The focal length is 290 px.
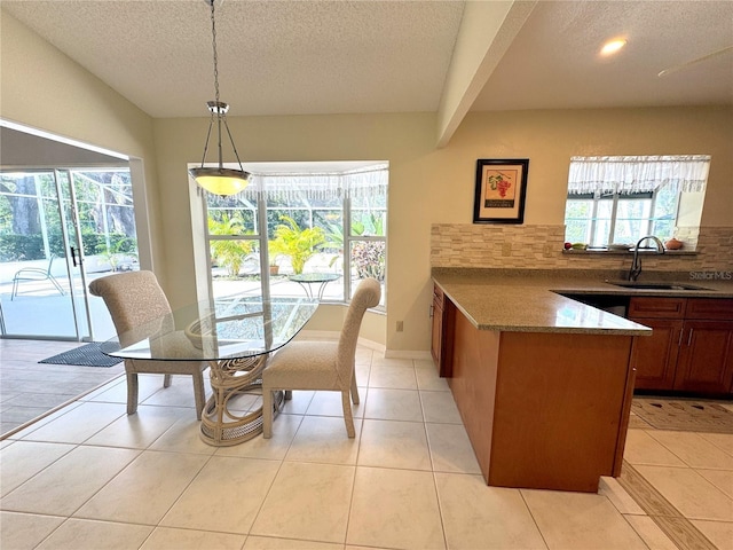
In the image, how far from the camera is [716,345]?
2166mm

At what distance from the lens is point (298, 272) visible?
3.55 metres

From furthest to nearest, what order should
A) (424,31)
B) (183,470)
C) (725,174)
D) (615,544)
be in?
(725,174) > (424,31) > (183,470) > (615,544)

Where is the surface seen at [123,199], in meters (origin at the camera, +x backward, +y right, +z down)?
(-3.21, -2.66, -0.82)

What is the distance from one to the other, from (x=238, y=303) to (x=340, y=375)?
1265 mm

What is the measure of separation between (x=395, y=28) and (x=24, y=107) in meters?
2.39

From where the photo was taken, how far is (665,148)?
252 cm

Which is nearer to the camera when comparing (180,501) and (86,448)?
(180,501)

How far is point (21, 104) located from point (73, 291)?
2.24m

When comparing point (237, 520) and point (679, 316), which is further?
point (679, 316)

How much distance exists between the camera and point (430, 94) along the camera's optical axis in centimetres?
243

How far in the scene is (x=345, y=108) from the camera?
2662mm

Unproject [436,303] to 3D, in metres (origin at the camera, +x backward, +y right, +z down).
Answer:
(-2.63, 0.63, 0.25)

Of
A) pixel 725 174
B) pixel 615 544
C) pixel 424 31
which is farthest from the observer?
pixel 725 174

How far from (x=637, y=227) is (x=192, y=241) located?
4.60 metres

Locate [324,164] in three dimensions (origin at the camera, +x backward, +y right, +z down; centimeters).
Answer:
(-296, -42, -112)

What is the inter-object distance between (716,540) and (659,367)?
1341mm

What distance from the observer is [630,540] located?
3.99 ft

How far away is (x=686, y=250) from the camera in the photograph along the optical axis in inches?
104

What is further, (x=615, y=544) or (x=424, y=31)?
(x=424, y=31)

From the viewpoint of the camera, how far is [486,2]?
1.30 meters

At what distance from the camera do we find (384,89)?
7.92ft

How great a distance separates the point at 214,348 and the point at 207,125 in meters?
2.40
